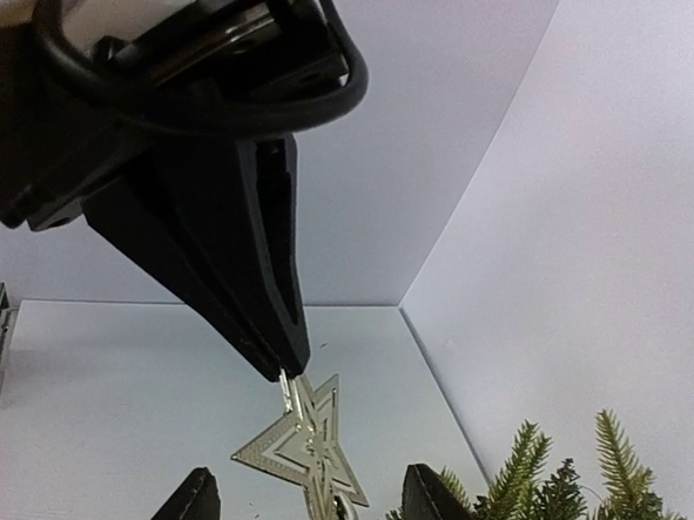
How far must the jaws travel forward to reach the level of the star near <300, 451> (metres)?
0.024 m
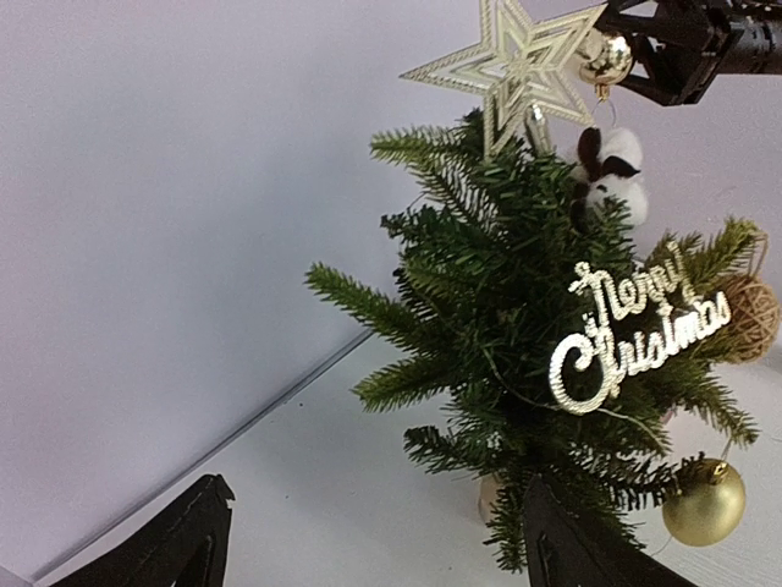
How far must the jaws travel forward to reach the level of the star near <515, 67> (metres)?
0.113 m
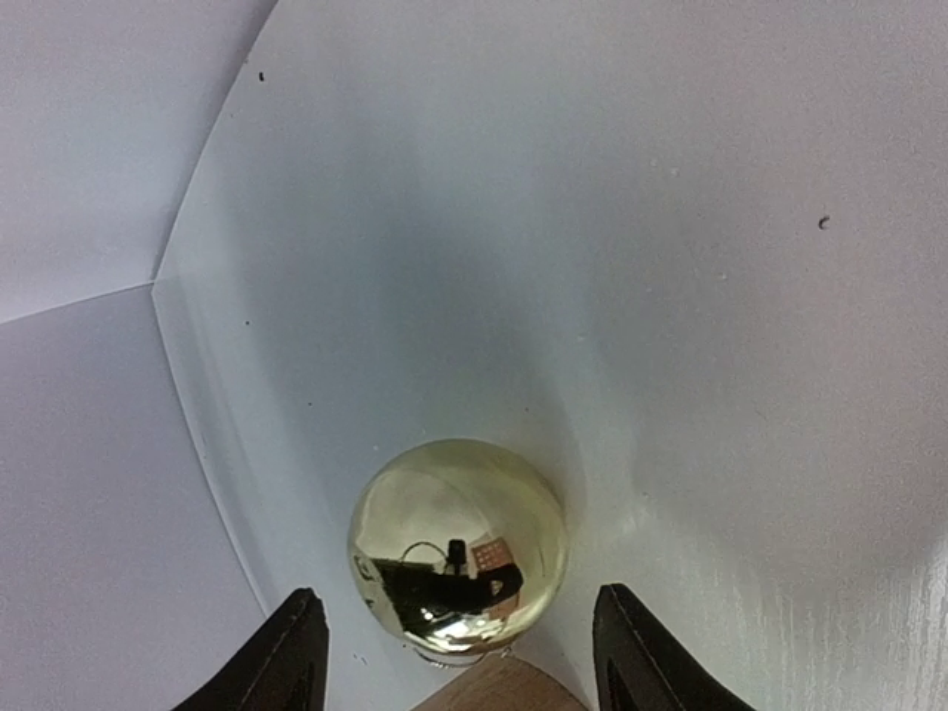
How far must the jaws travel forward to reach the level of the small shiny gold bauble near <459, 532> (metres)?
0.018 m
